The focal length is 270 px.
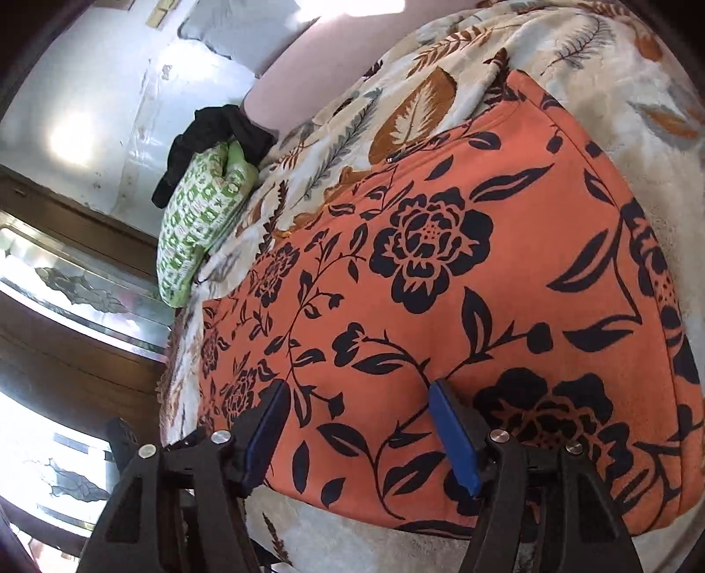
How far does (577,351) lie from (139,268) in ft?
4.927

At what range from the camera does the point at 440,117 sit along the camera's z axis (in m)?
0.217

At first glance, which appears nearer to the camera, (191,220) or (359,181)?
(359,181)

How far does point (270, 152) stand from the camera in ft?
1.794

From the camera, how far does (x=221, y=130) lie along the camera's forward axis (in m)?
0.542

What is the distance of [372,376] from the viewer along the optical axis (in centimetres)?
13.7

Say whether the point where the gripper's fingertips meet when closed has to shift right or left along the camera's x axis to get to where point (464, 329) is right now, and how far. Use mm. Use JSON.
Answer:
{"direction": "right", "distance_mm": 46}

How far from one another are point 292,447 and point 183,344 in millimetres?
691

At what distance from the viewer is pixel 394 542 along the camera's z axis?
0.369ft

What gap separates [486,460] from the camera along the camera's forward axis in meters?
0.065

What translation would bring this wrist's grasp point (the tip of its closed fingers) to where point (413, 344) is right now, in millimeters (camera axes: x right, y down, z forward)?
(26, -20, 1)

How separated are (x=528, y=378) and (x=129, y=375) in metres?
1.327

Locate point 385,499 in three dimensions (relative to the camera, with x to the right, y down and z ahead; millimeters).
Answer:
(13, 88, 104)

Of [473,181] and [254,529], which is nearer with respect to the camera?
[473,181]

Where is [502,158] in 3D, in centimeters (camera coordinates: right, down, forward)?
(8.3, -8.7, 12.1)

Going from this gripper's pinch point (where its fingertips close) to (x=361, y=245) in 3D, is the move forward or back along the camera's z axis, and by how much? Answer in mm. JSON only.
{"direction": "forward", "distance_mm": 56}

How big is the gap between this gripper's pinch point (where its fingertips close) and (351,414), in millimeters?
20

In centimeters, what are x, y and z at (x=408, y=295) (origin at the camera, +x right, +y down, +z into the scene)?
(2.7, -0.8, 14.5)

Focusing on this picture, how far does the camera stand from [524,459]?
0.193 feet

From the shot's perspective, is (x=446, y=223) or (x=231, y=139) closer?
(x=446, y=223)

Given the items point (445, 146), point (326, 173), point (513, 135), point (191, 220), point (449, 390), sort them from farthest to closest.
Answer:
point (191, 220) → point (326, 173) → point (445, 146) → point (513, 135) → point (449, 390)

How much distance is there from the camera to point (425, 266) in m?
0.142

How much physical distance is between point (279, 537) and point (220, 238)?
69.2cm

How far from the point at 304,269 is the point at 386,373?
129mm

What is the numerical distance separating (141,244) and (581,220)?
1547mm

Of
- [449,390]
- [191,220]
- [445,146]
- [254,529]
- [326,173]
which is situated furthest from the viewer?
[191,220]

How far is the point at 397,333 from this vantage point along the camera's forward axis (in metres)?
0.139
